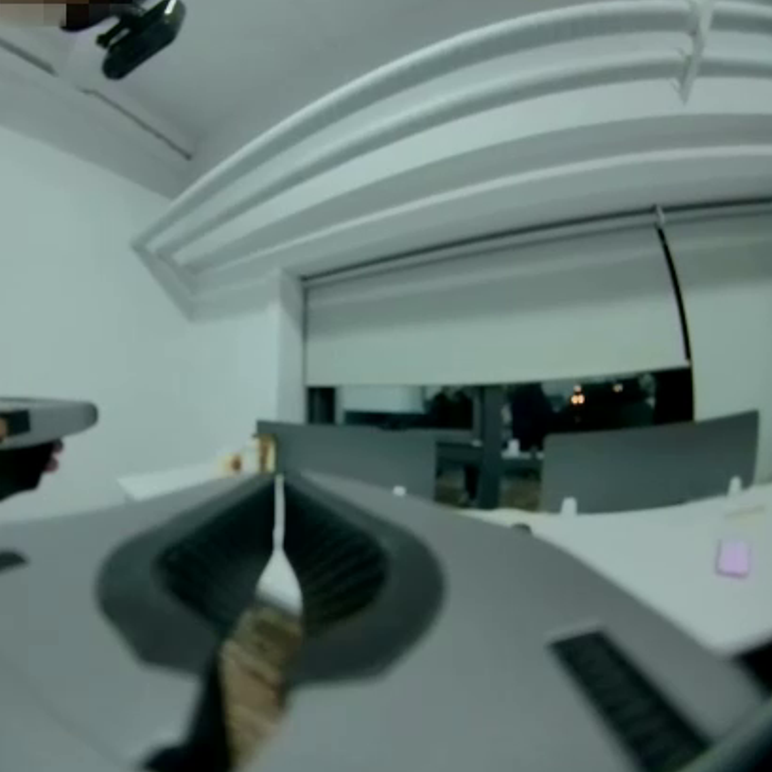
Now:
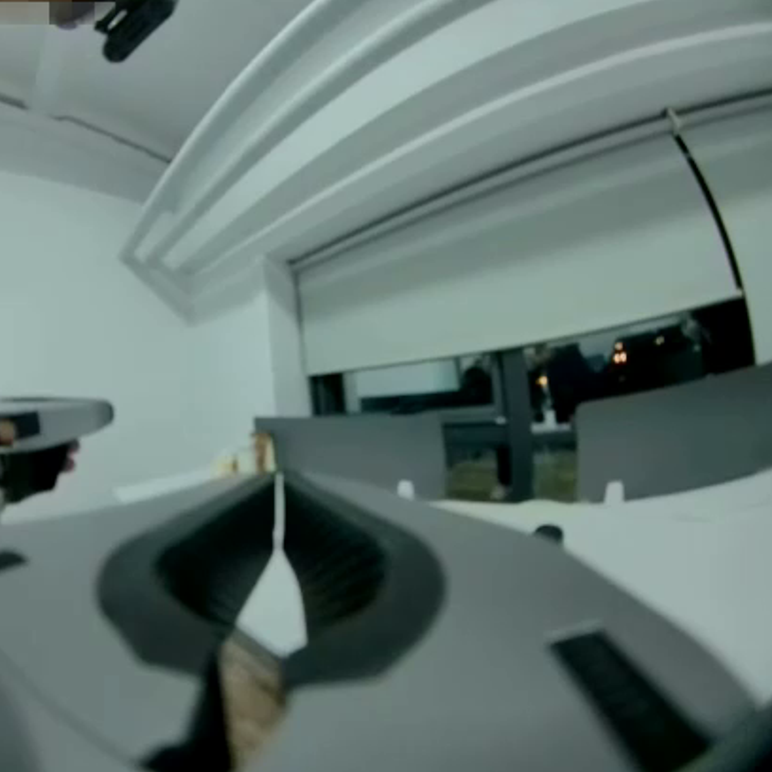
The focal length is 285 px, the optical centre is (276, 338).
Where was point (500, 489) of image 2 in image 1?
[471, 499]
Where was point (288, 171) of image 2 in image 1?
[319, 197]
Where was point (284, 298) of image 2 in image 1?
[293, 311]
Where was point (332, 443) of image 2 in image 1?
[331, 450]
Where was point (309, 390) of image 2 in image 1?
[306, 400]
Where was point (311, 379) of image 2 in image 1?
[309, 389]
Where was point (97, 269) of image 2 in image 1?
[108, 254]
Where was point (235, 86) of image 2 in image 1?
[301, 115]
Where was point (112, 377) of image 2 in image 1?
[109, 366]
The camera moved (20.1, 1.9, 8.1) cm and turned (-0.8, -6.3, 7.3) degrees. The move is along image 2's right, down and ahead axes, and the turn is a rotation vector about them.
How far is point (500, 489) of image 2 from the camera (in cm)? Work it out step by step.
Same point in image 1: (471, 499)
Lens distortion: too large to triangulate
Depth ≈ 84.7 cm
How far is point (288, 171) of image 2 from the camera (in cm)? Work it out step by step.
Same point in image 1: (319, 197)
Lens distortion: too large to triangulate
Depth ≈ 114.6 cm
